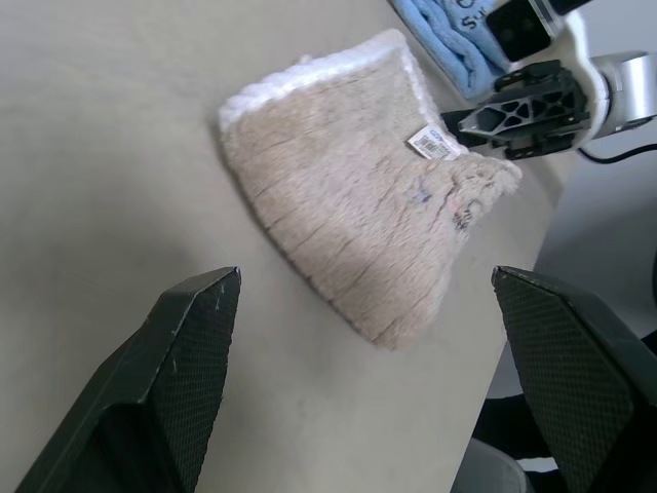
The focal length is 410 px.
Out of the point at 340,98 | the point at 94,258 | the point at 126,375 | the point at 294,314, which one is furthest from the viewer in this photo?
the point at 340,98

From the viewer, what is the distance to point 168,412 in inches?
2.49

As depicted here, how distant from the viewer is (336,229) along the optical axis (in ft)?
0.530

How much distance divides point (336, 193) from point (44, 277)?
10.4cm

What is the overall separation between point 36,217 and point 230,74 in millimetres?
113

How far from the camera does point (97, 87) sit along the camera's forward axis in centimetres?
14.8

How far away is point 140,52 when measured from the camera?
0.168m

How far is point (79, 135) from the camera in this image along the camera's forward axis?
0.134 metres

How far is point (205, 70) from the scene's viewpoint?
0.183 meters

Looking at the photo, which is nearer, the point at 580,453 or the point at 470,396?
the point at 580,453

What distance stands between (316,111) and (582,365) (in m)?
0.140

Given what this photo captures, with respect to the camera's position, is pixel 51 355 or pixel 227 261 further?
pixel 227 261

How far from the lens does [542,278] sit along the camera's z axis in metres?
0.089

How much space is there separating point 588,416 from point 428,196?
130 millimetres

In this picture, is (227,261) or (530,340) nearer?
(530,340)

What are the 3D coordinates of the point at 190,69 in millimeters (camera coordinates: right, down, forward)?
(-62, -79, 179)

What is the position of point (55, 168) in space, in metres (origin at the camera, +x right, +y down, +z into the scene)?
(-0.084, -0.024, 0.123)

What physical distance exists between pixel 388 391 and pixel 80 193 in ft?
0.421

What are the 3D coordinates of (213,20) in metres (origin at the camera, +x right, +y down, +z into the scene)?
(-0.059, -0.117, 0.206)

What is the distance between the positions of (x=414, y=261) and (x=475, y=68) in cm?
28.8

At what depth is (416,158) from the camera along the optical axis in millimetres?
199

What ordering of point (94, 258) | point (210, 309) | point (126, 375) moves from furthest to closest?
1. point (94, 258)
2. point (210, 309)
3. point (126, 375)

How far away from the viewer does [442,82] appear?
0.362 meters
